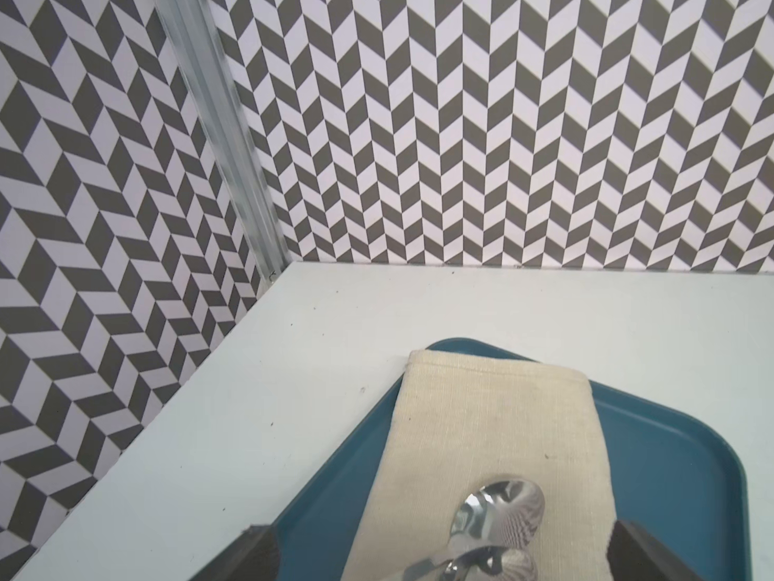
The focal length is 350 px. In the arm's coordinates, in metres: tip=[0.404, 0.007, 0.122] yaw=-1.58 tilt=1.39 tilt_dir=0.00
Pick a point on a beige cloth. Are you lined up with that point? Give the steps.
Beige cloth: at (491, 421)
Going straight down, the gripper lands: below the picture
Offset right in the picture ≈ 0.046 m
Offset up in the picture ≈ 0.106 m
Picture right, in the arm's axes = (cos(yaw), sin(yaw)) = (cos(-1.58), sin(-1.58)) = (-0.009, -1.000)
Picture up, in the arm's axes = (-sin(yaw), cos(yaw)) = (1.000, -0.009)
Move = offset right * picture right + offset up * picture up = 0.046 * (-0.009, -1.000) + 0.106 * (1.000, -0.009) = (0.106, -0.047) m
New position = tip + move = (0.404, 0.007) + (0.106, -0.047) = (0.510, -0.040) m
Length of the move = sqrt(0.106^2 + (-0.047)^2) = 0.116 m
Lined up (within 0.02 m)? 0.116 >= 0.02, so no
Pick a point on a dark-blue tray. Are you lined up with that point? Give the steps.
Dark-blue tray: at (682, 474)
Going straight down, the gripper lands: below the picture
Offset right in the picture ≈ 0.159 m
Offset up in the picture ≈ 0.075 m
Picture right, in the arm's axes = (cos(yaw), sin(yaw)) = (cos(-1.58), sin(-1.58)) = (-0.009, -1.000)
Picture up, in the arm's axes = (-sin(yaw), cos(yaw)) = (1.000, -0.009)
Move = offset right * picture right + offset up * picture up = 0.159 * (-0.009, -1.000) + 0.075 * (1.000, -0.009) = (0.074, -0.160) m
New position = tip + move = (0.404, 0.007) + (0.074, -0.160) = (0.478, -0.153) m
Length of the move = sqrt(0.074^2 + (-0.160)^2) = 0.176 m
Lined up (within 0.02 m)? 0.176 >= 0.02, so no
